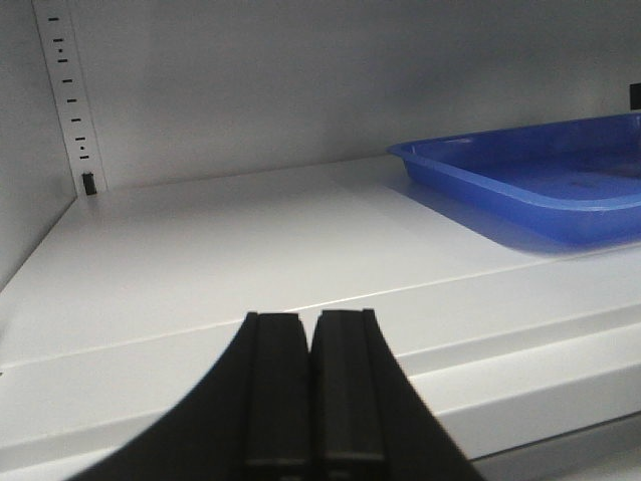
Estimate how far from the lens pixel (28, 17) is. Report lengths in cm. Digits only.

44.7

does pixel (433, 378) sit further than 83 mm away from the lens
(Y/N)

Y

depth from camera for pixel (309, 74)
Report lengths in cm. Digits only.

56.6

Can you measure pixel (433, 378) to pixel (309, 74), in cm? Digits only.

44.6

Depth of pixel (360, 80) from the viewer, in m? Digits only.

0.585

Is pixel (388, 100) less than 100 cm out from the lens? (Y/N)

Y

